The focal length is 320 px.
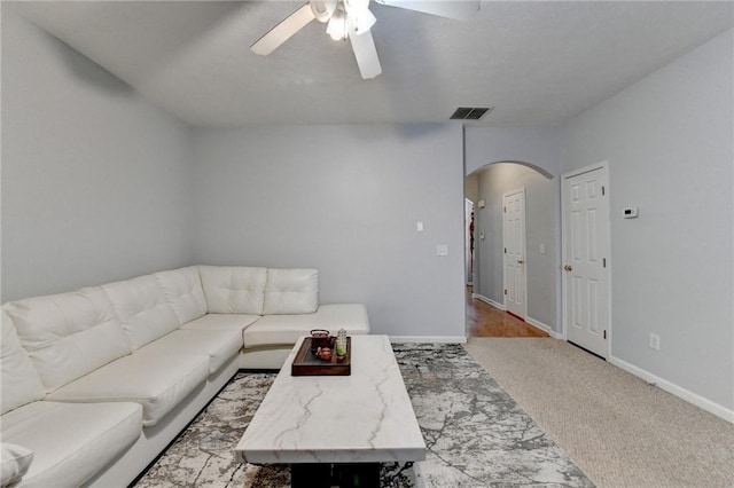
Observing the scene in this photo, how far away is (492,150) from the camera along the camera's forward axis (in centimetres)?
389

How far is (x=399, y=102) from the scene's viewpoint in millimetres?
3146

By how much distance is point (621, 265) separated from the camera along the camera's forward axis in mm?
2984

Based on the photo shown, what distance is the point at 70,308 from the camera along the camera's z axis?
1.82 m

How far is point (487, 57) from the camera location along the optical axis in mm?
2373

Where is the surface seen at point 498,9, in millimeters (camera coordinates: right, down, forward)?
(780, -1393, 1874)

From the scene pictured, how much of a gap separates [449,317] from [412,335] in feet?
1.59

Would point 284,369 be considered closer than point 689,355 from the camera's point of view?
Yes

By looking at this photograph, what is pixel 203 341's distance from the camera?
7.84 feet

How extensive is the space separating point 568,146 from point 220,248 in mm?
4315

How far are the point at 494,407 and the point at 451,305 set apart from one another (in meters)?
1.54

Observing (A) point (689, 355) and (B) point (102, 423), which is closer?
(B) point (102, 423)

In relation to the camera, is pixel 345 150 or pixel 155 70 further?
pixel 345 150

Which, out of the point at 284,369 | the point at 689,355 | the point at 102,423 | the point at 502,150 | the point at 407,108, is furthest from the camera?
the point at 502,150

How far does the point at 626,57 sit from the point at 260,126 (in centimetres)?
353

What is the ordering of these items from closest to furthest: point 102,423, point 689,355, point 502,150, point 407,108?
point 102,423 → point 689,355 → point 407,108 → point 502,150

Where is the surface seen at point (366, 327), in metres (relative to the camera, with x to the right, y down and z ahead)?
(-0.01, 0.76, 2.89)

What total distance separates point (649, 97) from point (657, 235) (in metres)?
1.17

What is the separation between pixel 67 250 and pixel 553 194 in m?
4.80

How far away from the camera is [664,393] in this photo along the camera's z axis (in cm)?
249

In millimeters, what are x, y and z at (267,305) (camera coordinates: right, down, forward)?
(-1047, 647, 3328)

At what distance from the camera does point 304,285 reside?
3.38 meters

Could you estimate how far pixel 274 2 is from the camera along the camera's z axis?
5.95 feet
